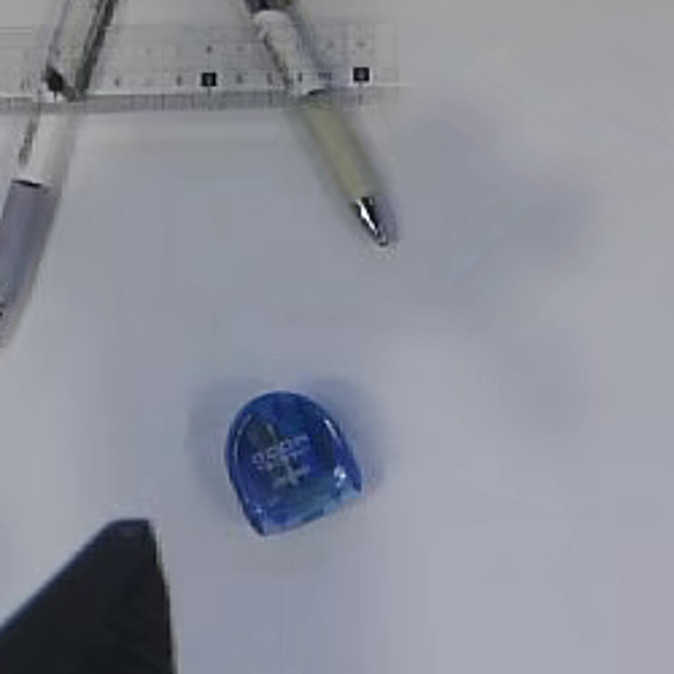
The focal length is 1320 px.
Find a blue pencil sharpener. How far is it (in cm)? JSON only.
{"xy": [295, 475], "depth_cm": 39.8}
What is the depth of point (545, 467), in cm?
41.3
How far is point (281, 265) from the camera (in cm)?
42.9
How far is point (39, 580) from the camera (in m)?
0.412
